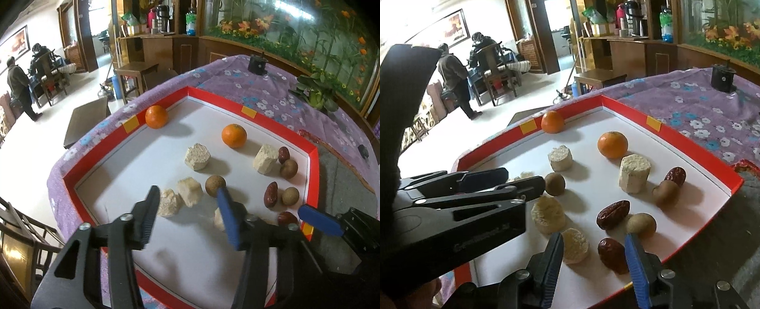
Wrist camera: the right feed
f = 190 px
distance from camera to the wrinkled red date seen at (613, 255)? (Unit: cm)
11.5 cm
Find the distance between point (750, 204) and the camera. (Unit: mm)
126 mm
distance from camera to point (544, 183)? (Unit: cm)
16.4 cm
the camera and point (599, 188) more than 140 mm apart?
yes
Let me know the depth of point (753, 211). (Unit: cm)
12.0 cm
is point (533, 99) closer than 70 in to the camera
no
